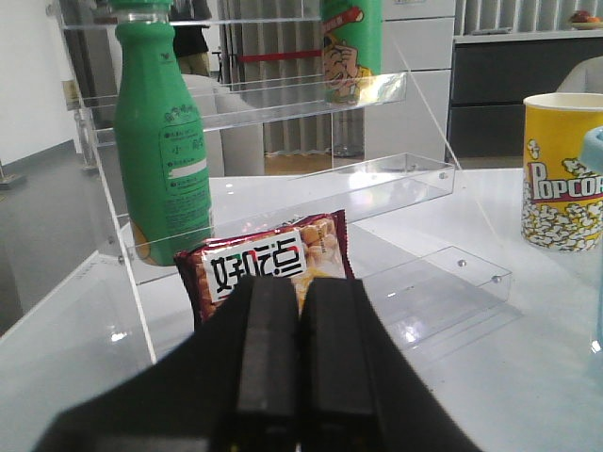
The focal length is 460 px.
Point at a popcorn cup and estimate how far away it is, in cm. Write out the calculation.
Location: (562, 209)
Edges: (562, 93), (562, 250)
Size in the image = 250 − 93 = 157 px
Real size ≈ 19.6 cm
Depth = focal length × real size / size in the image = 460 × 19.6 / 157 = 57.4 cm
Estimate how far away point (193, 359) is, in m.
0.079
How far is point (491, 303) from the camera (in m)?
0.476
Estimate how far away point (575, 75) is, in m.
1.555
